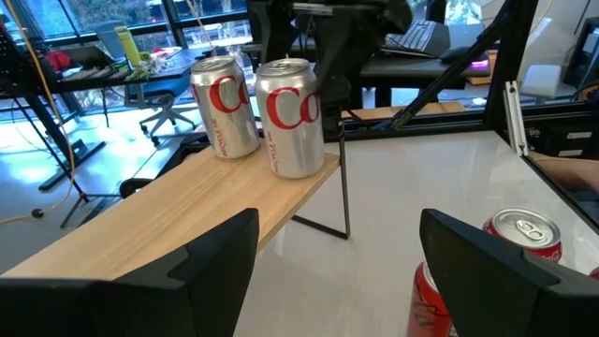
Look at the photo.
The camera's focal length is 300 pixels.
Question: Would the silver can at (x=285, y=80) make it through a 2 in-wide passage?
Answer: no

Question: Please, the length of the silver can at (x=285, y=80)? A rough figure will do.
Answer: 5 in

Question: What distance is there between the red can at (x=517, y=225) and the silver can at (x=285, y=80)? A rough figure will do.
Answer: 10 in

